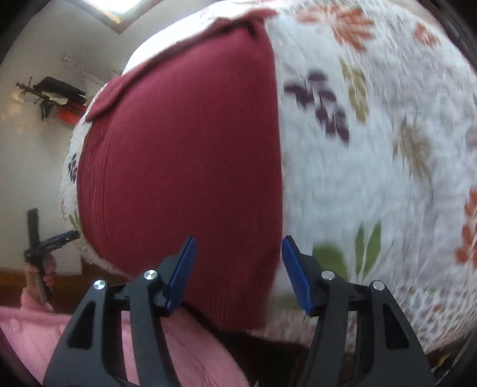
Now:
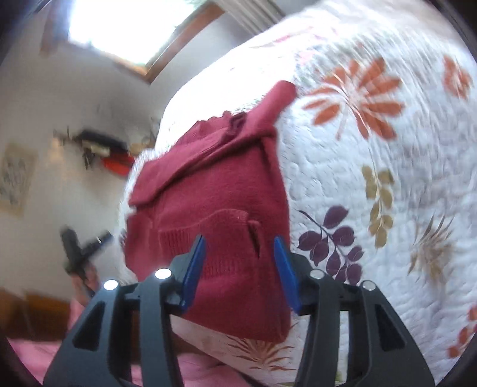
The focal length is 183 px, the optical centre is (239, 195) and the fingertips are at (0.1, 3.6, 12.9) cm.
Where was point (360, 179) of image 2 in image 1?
[337, 62]
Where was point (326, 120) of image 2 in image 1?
[308, 21]
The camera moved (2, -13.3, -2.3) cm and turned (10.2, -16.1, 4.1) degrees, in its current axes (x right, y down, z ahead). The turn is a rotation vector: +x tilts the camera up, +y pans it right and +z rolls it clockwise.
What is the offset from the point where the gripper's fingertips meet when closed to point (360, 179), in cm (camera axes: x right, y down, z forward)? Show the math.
Match in image 1: (337, 62)
Lens distortion: too large to triangulate
Depth ≈ 17.3 cm
Right of the camera ≈ 13.6 cm
Down from the camera ≈ -1.8 cm
From the fingertips = (right, down, depth) − fingertips = (13.6, -1.8, 17.3) − (0.1, 3.6, 12.9) = (13.5, -5.4, 4.4) cm
Between the fingers? no
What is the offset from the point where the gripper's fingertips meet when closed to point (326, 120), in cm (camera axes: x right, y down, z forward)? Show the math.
Match in image 1: (308, 21)
Lens distortion: too large to triangulate
Depth ≈ 19.1 cm
Right of the camera ≈ 10.6 cm
Down from the camera ≈ -9.1 cm
From the fingertips = (right, down, depth) − fingertips = (10.6, -9.1, 19.1) − (0.1, 3.6, 12.9) = (10.5, -12.7, 6.2) cm
Between the fingers? no
